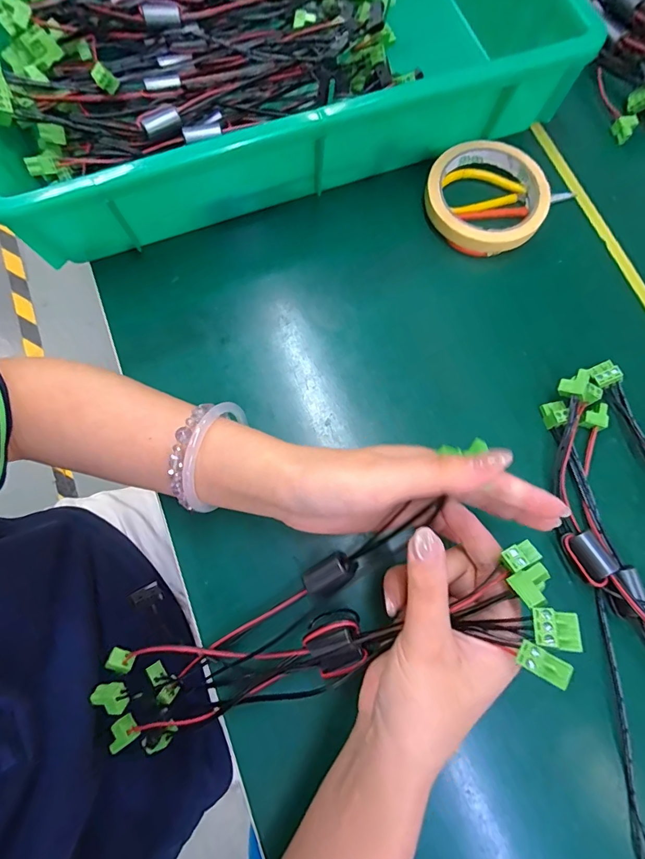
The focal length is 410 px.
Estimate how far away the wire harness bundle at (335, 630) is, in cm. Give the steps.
Opposite edges: (89, 695), (578, 618)
True size ≈ 28.5 cm
Size in pixels = √((578 - 89)² + (695 - 618)²) = 495 px
Depth = focal length · true size / size in pixels = 410 · 28.5 / 495 = 23.6 cm
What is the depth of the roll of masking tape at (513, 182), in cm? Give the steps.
Opposite edges: (423, 198), (551, 198)
True size ≈ 10.1 cm
Size in pixels = 551 - 423 = 128 px
Depth = focal length · true size / size in pixels = 410 · 10.1 / 128 = 32.4 cm
